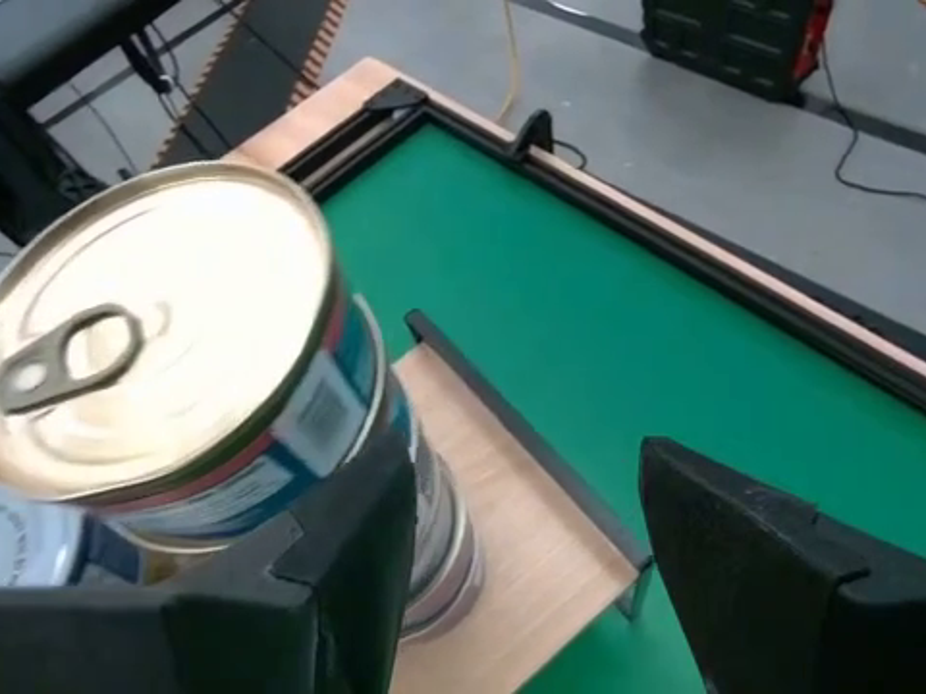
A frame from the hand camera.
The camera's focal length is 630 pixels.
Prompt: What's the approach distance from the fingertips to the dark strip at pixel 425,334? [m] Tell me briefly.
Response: 0.276 m.

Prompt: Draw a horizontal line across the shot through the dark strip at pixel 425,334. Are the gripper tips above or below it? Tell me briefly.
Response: The gripper tips appear below the dark strip at pixel 425,334 in the shot.

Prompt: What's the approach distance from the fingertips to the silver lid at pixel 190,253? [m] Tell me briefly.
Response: 0.047 m.

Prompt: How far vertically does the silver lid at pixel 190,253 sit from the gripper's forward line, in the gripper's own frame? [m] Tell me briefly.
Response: Looks like 0.026 m up.

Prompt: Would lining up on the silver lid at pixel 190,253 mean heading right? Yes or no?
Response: No.

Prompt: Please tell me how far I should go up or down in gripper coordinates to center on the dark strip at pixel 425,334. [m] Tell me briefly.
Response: Shift 0.073 m down.

